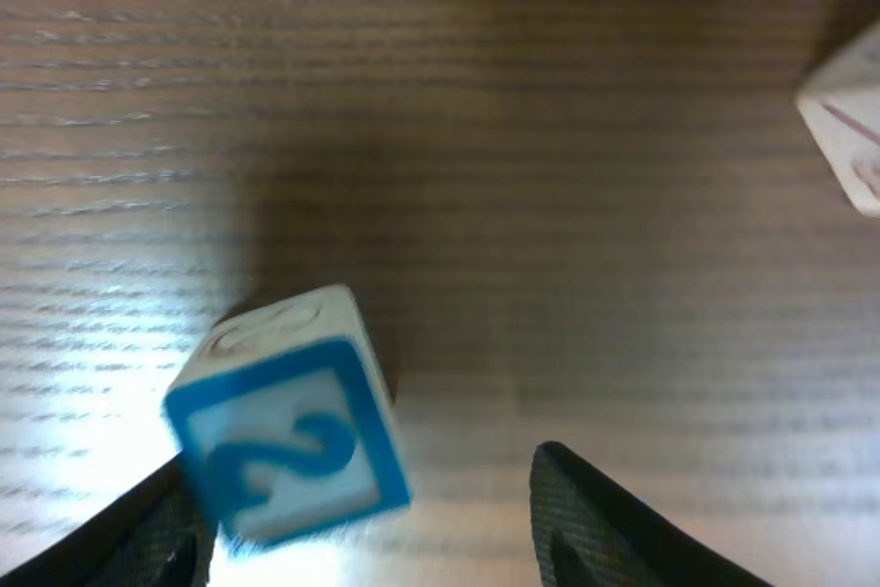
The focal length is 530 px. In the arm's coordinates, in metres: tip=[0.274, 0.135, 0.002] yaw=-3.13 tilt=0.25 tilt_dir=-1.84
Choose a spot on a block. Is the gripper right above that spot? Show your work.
Block: at (279, 414)
Spot straight below the gripper: (365, 485)
Offset right in the image ≈ -0.014 m
Offset up in the image ≈ 0.021 m
Image right, in the arm's axes = (cos(yaw), sin(yaw)) = (cos(-3.13), sin(-3.13)) = (-1.000, -0.012)
Image up, in the arm's axes = (-sin(yaw), cos(yaw)) = (0.012, -1.000)
Move = offset right * image right + offset up * image up = -0.014 * (-1.000, -0.012) + 0.021 * (0.012, -1.000) = (0.014, -0.021) m
Target = tip + move = (0.274, 0.135) + (0.014, -0.021) = (0.288, 0.114) m
Length of the move = sqrt(0.014^2 + (-0.021)^2) = 0.025 m
Lined up (within 0.02 m)? 0.025 >= 0.02, so no
